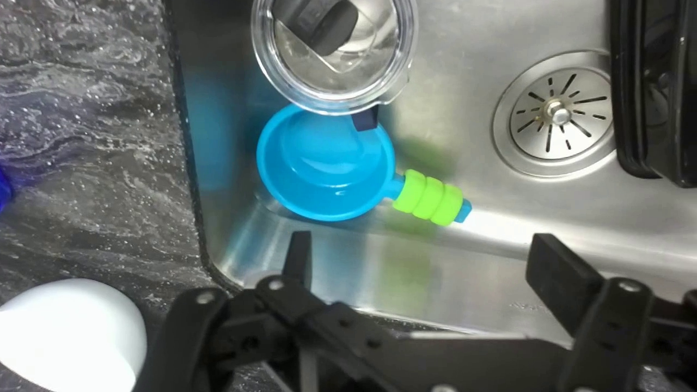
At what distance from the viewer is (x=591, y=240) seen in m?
0.410

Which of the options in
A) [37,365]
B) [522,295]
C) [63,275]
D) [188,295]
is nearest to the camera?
[188,295]

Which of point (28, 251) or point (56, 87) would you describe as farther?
point (28, 251)

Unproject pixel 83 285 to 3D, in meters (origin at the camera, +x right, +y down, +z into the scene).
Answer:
(-0.204, 0.067, 0.309)

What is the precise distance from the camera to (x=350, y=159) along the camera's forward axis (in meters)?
0.383

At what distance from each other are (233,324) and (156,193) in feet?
0.586

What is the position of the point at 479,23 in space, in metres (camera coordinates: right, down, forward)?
(0.100, -0.133, 0.305)

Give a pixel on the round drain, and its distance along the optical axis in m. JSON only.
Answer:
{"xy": [555, 117], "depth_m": 0.346}

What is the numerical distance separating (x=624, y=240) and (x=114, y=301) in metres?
0.472

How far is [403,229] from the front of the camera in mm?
407

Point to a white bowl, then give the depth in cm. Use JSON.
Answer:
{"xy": [71, 331], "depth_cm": 28.8}

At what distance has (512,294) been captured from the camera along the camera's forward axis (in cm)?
37.9

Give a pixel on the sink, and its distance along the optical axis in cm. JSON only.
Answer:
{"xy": [446, 278], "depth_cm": 37.7}

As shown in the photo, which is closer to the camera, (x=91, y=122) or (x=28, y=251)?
(x=91, y=122)

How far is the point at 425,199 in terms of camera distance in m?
0.340

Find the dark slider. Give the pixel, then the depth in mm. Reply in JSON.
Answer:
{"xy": [318, 24], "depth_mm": 214}

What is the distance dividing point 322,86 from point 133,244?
0.181 meters

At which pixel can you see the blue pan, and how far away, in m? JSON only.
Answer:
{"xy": [326, 163], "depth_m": 0.389}

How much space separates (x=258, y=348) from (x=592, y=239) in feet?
1.327

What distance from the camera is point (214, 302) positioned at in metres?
0.105

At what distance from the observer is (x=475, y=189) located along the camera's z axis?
395 millimetres

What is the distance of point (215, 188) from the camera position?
0.290 m

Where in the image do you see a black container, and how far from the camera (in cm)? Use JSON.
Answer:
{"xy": [653, 92], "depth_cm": 29.4}
